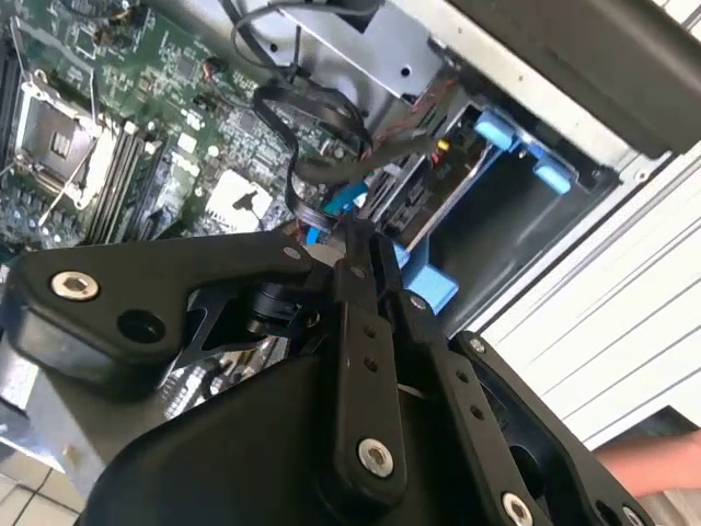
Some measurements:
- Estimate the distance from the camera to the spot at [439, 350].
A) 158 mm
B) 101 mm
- B
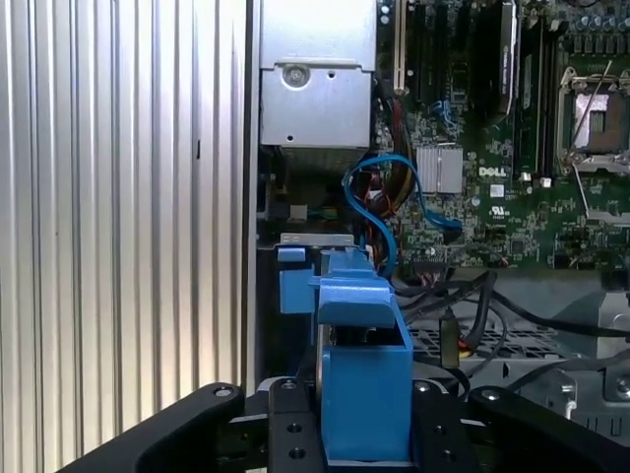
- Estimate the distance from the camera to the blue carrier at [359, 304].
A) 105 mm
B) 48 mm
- A
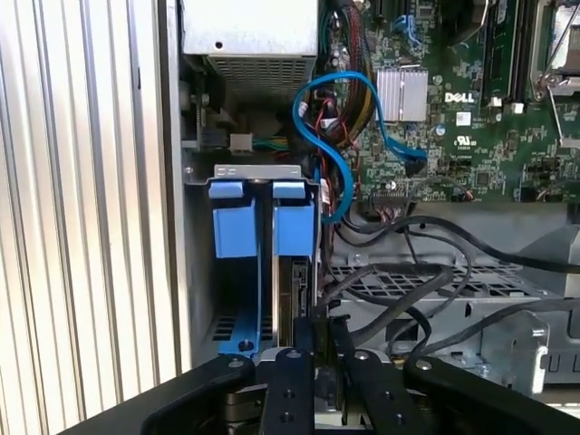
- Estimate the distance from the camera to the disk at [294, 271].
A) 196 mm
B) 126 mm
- A
